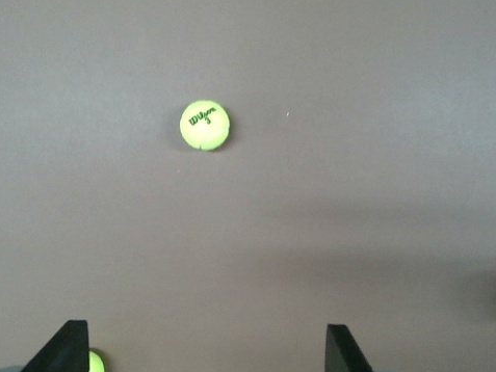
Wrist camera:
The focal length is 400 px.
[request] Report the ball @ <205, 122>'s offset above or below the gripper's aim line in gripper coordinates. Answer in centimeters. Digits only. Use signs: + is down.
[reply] -12.6
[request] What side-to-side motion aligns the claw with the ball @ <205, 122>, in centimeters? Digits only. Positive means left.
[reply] 2.8
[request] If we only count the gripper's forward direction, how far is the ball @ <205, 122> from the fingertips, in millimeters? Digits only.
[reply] 392
